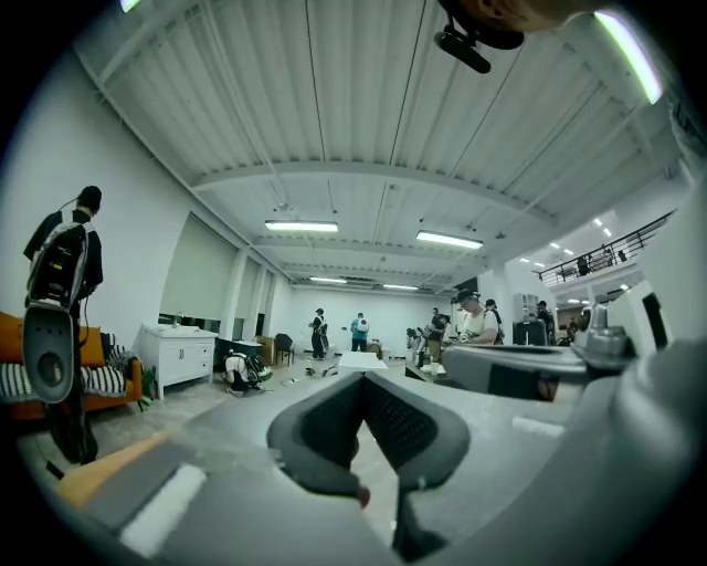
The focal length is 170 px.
In this image, the depth of the surface at (330, 294) is roughly 5.66 meters.
In this image, the depth of the surface at (439, 213) is roughly 2.26 meters.
In this image, the depth of the surface at (421, 211) is roughly 2.28 meters.
